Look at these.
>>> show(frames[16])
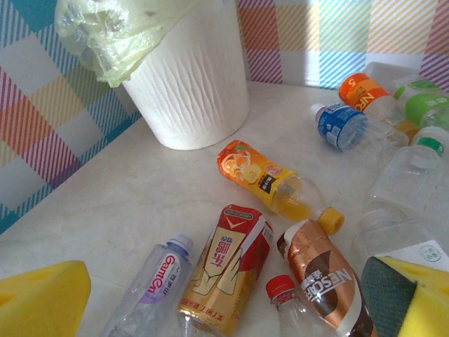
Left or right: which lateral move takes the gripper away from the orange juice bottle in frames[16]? Left.
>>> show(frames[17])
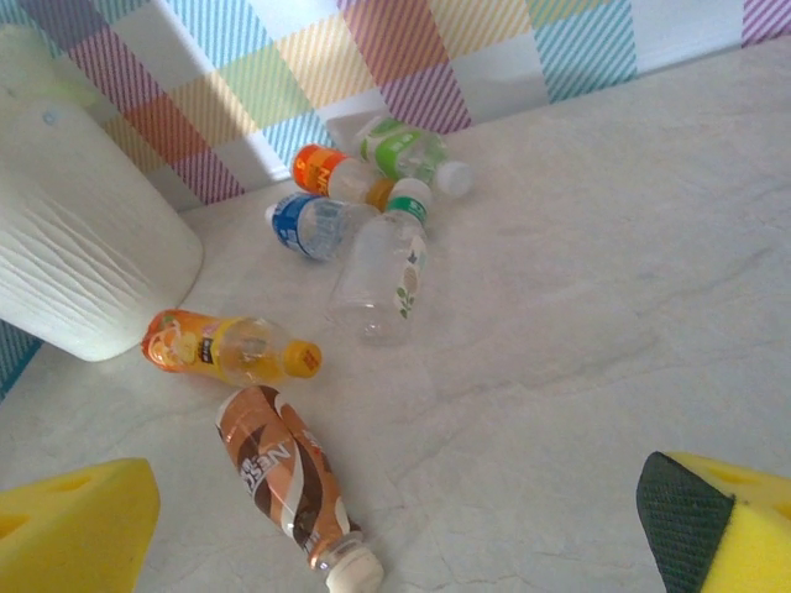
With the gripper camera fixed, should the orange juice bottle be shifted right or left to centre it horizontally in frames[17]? Right.
